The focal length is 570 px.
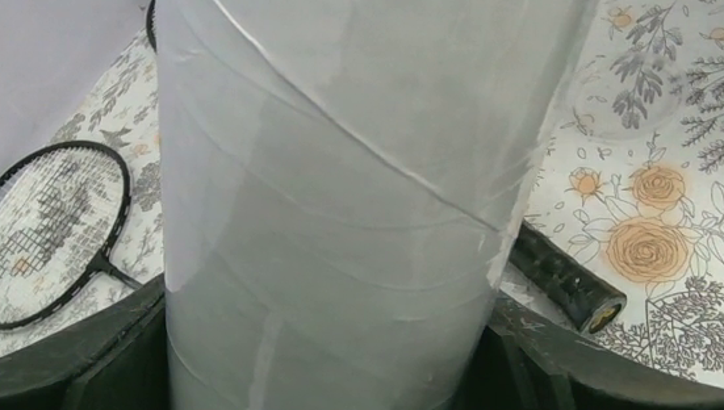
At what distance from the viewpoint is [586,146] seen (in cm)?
36.0

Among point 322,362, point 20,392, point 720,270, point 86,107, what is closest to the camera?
point 20,392

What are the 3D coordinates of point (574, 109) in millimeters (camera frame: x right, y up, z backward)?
(140, 63, -379)

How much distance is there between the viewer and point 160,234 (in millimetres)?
465

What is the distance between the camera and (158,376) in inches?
4.06

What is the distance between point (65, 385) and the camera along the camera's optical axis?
6.9 centimetres

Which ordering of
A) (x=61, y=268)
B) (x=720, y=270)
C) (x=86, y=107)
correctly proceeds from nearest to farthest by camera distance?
1. (x=720, y=270)
2. (x=61, y=268)
3. (x=86, y=107)

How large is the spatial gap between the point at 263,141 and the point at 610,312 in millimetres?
269

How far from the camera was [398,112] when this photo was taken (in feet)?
0.214

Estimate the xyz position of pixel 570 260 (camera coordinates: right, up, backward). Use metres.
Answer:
(0.110, -0.029, -0.303)

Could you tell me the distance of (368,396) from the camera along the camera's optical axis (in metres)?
0.088

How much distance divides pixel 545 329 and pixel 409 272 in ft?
0.118

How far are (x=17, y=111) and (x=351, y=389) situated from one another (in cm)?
65.3

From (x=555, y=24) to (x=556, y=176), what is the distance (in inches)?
12.11

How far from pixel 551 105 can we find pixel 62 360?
0.077m

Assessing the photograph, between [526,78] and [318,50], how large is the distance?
2.5 cm

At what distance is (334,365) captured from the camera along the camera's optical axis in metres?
0.083

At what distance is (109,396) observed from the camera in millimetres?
81

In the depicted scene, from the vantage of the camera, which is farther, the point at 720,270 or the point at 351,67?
the point at 720,270

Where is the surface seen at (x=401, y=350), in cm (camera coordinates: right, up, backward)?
(0.6, -2.2, -8.5)

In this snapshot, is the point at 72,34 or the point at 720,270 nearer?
the point at 720,270

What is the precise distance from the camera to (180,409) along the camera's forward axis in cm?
10.2

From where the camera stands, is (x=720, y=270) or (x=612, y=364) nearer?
(x=612, y=364)
